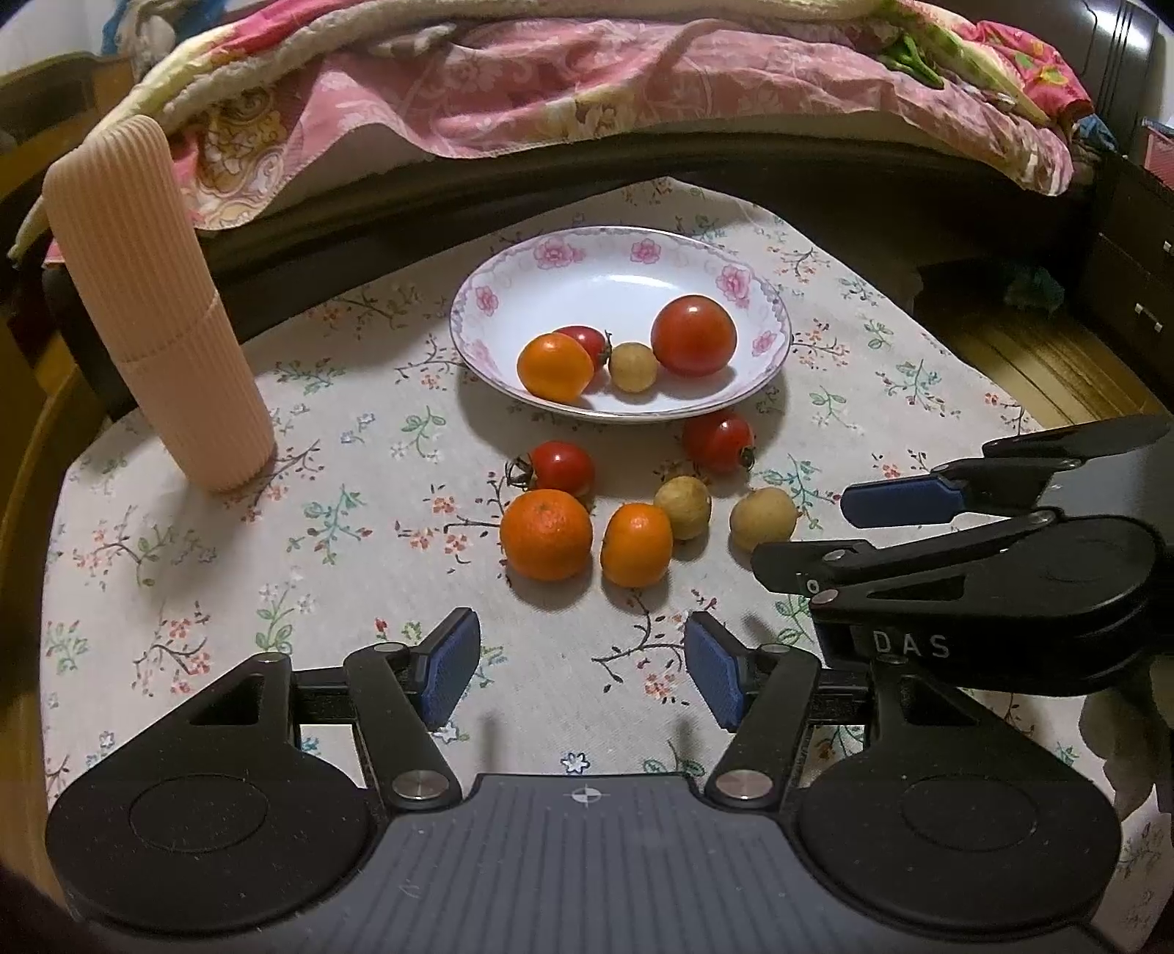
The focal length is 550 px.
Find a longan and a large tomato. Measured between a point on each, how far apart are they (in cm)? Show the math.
Longan: at (632, 366), depth ≈ 26.6 cm
Large tomato: at (692, 335), depth ≈ 25.7 cm
Difference in the image plane ≈ 3.2 cm
Depth difference = 26.6 - 25.7 = 0.9 cm
Distance = sqrt(difference in the image plane^2 + depth difference^2) = sqrt(3.2^2 + 0.9^2) = 3.3 cm
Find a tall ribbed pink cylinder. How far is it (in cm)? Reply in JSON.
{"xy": [158, 309], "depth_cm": 16.1}
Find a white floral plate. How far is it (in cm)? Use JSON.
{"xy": [624, 253], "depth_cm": 33.8}
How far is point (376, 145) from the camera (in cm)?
26.0
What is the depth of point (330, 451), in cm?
26.4
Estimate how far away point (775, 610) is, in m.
0.21
